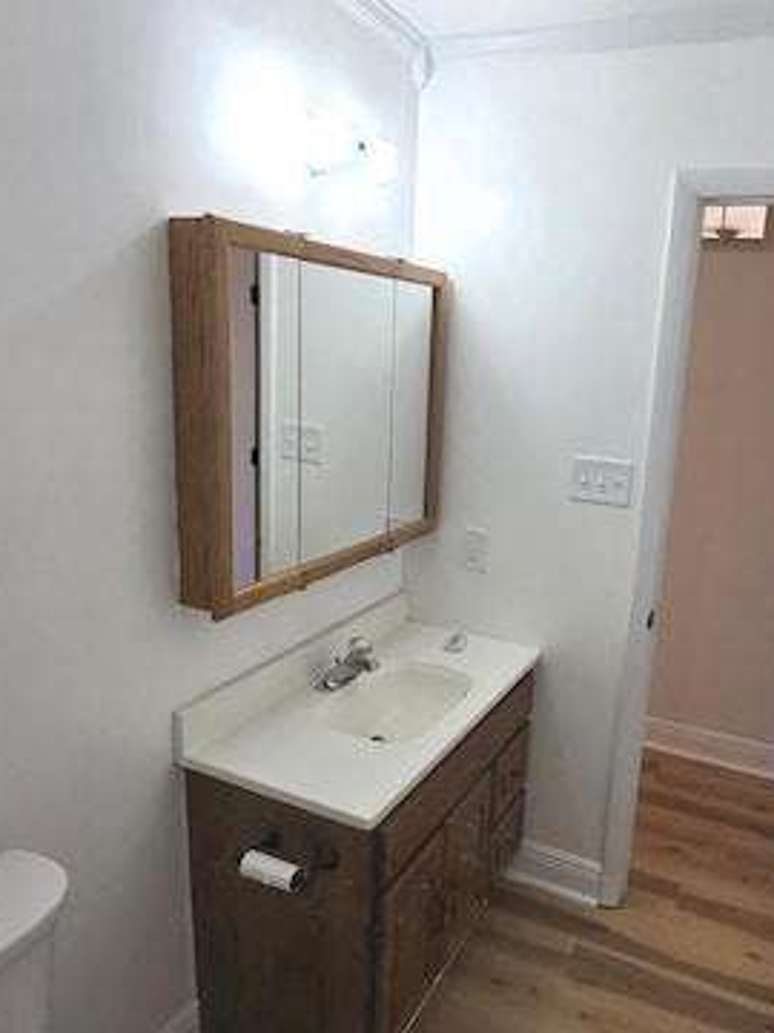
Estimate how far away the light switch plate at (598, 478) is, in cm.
203.3
